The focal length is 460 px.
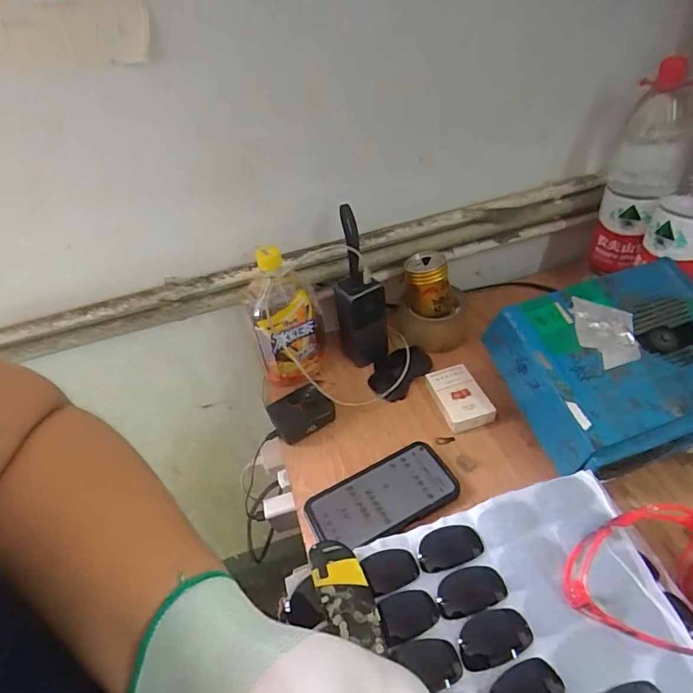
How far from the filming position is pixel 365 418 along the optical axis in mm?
607

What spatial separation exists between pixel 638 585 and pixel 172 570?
345 millimetres

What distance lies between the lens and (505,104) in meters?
0.587

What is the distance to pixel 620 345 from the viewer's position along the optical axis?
0.506m

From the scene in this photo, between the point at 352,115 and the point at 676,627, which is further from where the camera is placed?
the point at 352,115

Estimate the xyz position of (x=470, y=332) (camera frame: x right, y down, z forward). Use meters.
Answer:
(0.190, -0.021, 0.709)

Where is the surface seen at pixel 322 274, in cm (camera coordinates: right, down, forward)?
(-3.4, -10.3, 66.4)

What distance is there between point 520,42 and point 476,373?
392 mm

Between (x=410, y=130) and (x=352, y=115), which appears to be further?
(x=410, y=130)

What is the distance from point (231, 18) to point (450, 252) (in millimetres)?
468

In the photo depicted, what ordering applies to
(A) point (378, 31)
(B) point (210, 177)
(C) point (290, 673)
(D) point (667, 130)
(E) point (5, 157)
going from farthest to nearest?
(D) point (667, 130), (B) point (210, 177), (E) point (5, 157), (A) point (378, 31), (C) point (290, 673)

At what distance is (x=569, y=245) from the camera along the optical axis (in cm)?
79.6

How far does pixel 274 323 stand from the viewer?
1.884 feet

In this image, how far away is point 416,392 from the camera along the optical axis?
0.626 m

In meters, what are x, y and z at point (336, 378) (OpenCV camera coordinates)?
(-0.014, 0.046, 0.666)

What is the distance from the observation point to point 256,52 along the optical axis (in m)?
0.370

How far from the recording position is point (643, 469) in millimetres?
511

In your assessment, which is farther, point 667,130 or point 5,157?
point 667,130

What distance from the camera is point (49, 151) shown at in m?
0.486

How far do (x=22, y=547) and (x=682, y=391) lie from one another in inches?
21.97

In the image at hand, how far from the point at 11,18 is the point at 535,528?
2.052 ft

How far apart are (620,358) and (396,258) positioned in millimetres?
323

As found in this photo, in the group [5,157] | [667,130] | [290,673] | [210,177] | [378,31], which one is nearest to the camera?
[290,673]
